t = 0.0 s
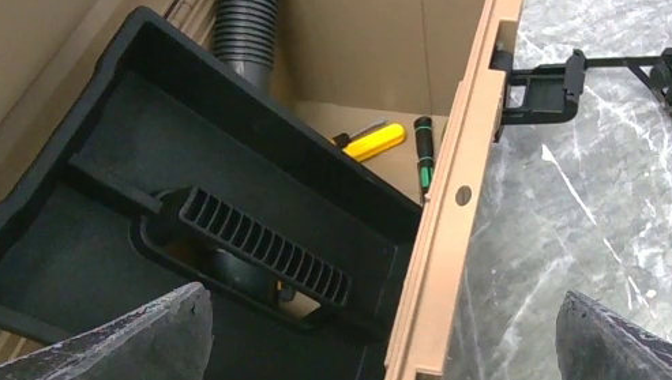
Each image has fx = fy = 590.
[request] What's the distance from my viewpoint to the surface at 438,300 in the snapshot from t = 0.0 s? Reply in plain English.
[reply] I'd say 293 millimetres.
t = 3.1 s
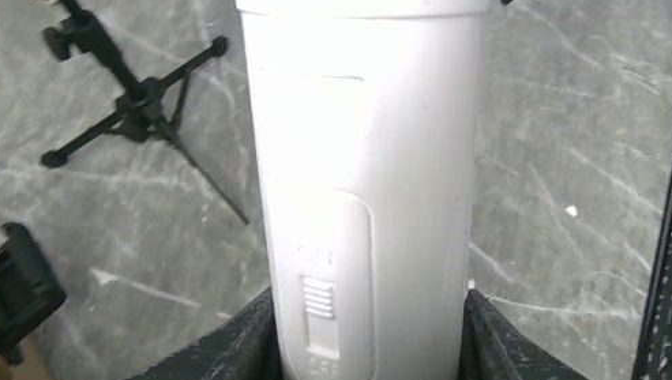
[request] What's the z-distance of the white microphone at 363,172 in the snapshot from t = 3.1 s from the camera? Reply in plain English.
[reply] Approximately 82 millimetres.
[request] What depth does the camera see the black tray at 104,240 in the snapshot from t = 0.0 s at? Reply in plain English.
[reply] 367 millimetres from the camera.
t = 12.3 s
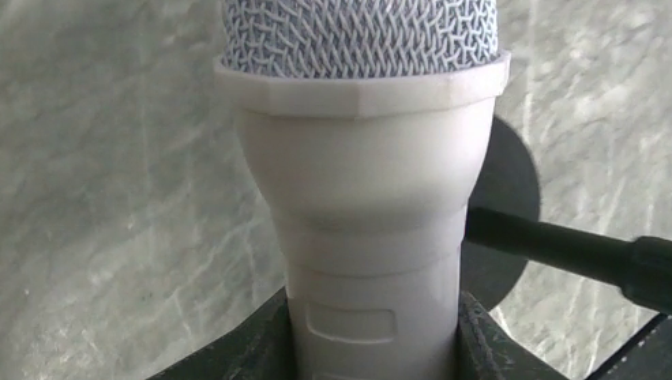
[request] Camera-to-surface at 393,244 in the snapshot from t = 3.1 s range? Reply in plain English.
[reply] Roughly 86 millimetres.
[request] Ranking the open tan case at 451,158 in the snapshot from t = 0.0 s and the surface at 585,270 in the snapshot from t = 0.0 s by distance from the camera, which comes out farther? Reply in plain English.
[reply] My answer is the surface at 585,270 in the snapshot from t = 0.0 s.
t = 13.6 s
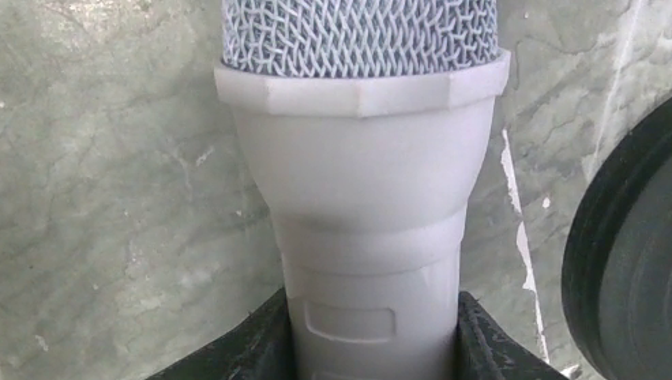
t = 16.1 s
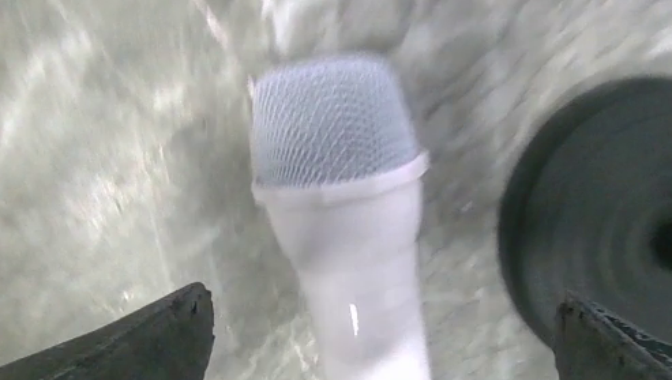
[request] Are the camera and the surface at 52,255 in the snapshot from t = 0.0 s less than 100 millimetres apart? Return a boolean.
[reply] false
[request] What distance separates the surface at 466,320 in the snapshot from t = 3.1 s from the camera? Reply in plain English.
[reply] Close to 121 millimetres.
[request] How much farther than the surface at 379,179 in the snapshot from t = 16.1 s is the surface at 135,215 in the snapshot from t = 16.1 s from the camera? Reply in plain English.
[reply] 42 millimetres farther.
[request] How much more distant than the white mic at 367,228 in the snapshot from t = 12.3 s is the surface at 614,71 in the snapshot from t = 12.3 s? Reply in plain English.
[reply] Roughly 246 millimetres farther from the camera.
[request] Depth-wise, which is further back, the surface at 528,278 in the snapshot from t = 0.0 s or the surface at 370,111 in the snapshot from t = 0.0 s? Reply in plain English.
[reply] The surface at 370,111 in the snapshot from t = 0.0 s, it's more distant.
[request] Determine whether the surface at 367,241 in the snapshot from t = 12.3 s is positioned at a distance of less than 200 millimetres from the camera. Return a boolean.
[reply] true
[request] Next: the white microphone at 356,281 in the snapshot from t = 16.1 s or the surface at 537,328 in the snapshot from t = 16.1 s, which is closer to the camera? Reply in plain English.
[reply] The white microphone at 356,281 in the snapshot from t = 16.1 s is in front.
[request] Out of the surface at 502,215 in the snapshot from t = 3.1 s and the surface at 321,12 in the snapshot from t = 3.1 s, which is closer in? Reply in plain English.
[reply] Looks like the surface at 321,12 in the snapshot from t = 3.1 s.
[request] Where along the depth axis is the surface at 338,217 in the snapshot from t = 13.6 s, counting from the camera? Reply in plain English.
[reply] I'd estimate 94 millimetres.
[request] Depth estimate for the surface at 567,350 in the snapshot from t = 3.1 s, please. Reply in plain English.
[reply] About 421 millimetres from the camera.
